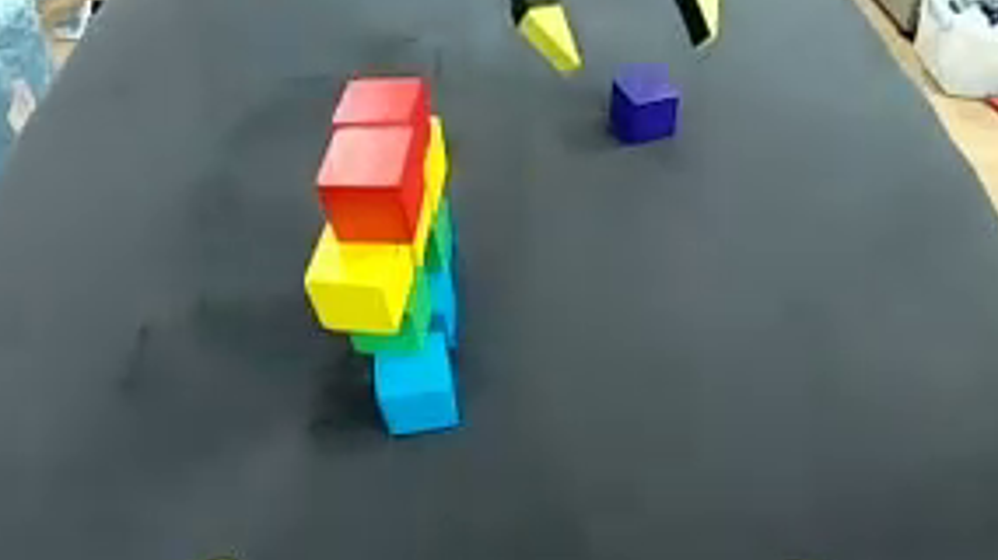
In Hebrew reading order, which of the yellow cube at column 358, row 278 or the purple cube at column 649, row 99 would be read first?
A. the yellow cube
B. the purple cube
B
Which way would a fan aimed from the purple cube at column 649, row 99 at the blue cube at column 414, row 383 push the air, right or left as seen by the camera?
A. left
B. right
A
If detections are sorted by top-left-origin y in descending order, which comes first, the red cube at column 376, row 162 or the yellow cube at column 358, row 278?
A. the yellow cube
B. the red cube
A
